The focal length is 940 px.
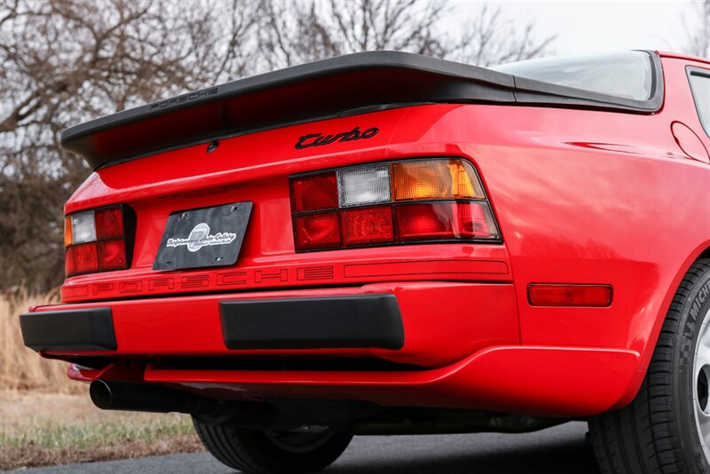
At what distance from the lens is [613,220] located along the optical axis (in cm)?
275

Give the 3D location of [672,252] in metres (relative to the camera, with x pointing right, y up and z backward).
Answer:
(0.97, -0.05, -2.89)

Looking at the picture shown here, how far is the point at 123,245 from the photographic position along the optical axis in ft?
10.5

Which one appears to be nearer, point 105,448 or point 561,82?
point 561,82

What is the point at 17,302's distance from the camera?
11.1m

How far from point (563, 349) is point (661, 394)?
42cm

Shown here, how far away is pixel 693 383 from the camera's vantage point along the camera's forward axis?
9.51 feet

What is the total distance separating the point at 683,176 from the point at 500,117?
2.45 feet

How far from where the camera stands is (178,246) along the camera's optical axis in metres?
3.00

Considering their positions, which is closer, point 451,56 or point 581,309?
point 581,309

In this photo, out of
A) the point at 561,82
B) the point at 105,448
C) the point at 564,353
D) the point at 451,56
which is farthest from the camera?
the point at 451,56

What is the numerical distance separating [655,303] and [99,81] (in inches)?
545

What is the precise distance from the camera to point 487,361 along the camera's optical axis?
2.48 metres

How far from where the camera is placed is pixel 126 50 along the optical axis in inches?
608

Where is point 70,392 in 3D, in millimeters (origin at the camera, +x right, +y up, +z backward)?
(-2672, -1463, -8844)

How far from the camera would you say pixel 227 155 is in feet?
9.73

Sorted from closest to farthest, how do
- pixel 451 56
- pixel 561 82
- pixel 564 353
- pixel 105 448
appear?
pixel 564 353
pixel 561 82
pixel 105 448
pixel 451 56

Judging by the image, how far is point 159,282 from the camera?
298cm

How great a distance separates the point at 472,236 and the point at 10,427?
4845mm

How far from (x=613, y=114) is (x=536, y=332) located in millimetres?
832

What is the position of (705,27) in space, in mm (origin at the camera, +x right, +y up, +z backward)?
(6463, 3858, -17375)

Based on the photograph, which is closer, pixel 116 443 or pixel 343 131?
pixel 343 131

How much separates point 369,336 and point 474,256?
349 mm
